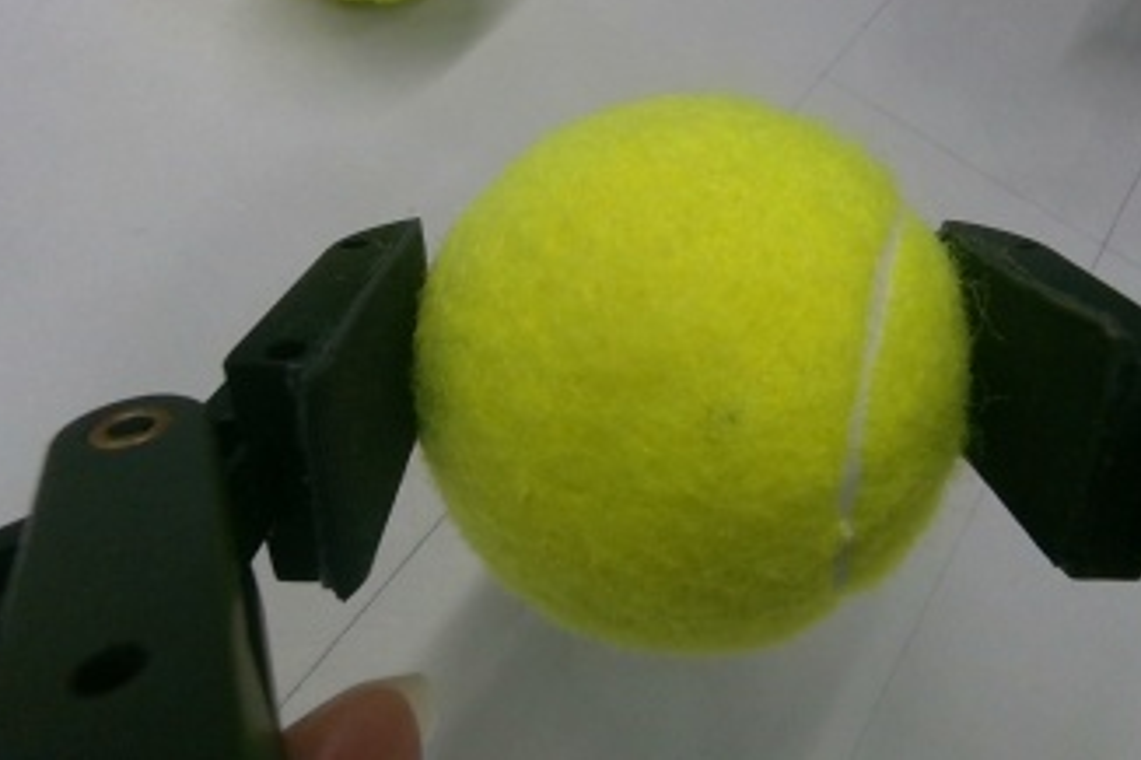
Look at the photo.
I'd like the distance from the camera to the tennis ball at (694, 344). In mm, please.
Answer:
I'd estimate 60 millimeters.
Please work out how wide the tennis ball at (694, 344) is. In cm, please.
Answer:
I'd put it at 5 centimeters.
